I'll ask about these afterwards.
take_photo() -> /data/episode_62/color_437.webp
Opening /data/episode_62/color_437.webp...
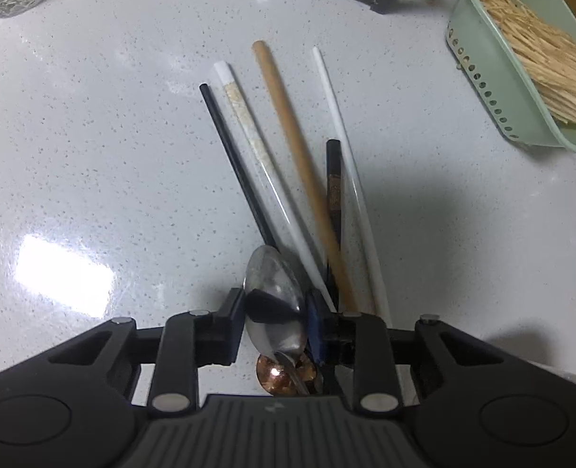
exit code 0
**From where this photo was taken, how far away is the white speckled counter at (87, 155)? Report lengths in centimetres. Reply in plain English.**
Relative to the camera, the white speckled counter at (87, 155) sits at a depth of 16.1 cm.

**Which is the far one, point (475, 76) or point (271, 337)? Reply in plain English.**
Between point (475, 76) and point (271, 337), the object deeper in the scene is point (475, 76).

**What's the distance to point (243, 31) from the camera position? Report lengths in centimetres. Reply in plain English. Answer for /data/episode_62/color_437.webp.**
The camera is separated from point (243, 31) by 18.0 cm.

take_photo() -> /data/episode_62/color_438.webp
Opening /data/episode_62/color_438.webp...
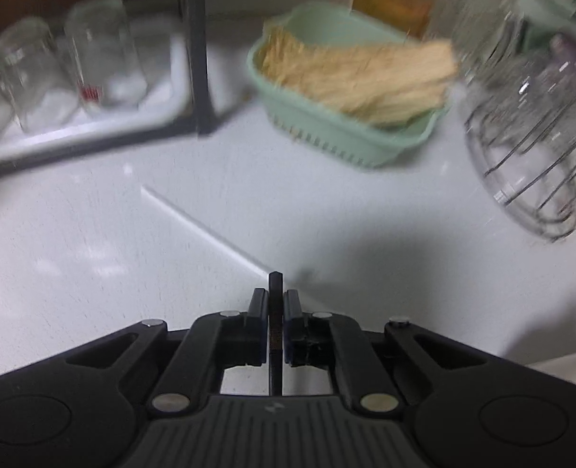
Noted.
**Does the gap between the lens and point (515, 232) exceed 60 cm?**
nope

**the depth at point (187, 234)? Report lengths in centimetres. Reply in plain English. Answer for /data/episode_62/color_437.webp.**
Point (187, 234) is at a depth of 17.1 cm.

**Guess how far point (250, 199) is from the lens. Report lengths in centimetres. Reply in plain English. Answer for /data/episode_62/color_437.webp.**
The scene depth at point (250, 199) is 17.5 cm.

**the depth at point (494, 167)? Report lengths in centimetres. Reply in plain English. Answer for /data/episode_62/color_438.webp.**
Point (494, 167) sits 29.1 cm from the camera.

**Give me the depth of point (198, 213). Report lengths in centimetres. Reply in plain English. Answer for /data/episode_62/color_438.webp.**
The distance between the lens and point (198, 213) is 23.4 cm.

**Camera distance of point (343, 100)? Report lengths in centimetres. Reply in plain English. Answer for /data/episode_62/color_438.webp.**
Seen from the camera, point (343, 100) lies at a depth of 22.9 cm.

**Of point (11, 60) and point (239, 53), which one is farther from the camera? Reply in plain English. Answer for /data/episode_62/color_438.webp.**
Of point (239, 53) and point (11, 60), the one with the larger depth is point (239, 53).

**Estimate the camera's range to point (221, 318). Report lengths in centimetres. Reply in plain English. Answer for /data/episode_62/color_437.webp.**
Point (221, 318) has a depth from the camera of 11.6 cm.

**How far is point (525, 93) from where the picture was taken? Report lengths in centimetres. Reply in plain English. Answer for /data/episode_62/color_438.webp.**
Point (525, 93) sits 23.2 cm from the camera.

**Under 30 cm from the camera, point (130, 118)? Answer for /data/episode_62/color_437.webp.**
yep

